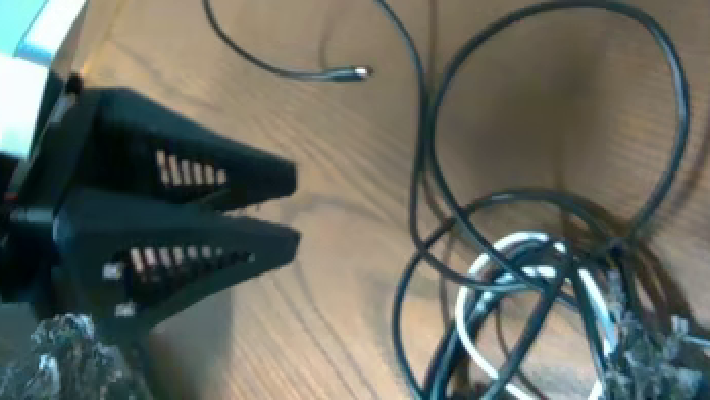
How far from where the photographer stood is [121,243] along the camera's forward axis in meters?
0.210

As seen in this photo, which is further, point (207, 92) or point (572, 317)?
point (207, 92)

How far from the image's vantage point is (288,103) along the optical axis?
0.512 metres

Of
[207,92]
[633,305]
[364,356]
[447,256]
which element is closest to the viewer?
[633,305]

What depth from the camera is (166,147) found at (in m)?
0.251

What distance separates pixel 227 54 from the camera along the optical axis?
617 mm

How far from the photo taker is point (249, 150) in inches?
10.21

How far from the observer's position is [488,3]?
38.4cm

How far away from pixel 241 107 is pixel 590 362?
0.375m

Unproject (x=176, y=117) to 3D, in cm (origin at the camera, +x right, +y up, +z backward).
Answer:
(-6.9, 3.2, -25.1)

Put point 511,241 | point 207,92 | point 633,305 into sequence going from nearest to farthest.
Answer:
point 633,305, point 511,241, point 207,92

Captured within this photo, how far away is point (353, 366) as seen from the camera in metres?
0.384

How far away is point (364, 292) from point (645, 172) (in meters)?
0.174

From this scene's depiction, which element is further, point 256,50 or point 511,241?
point 256,50

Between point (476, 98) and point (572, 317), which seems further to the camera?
point (476, 98)

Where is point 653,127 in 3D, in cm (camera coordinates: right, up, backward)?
(13.0, 3.2, -29.0)

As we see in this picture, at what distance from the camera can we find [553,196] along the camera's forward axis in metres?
0.315

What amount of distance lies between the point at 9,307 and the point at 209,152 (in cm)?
8.7

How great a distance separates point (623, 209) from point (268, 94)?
32.6cm

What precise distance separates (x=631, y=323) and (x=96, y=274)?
0.652 feet

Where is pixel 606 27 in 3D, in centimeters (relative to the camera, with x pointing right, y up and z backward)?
(12.3, 8.4, -32.0)

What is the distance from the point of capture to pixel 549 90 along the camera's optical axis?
335 mm
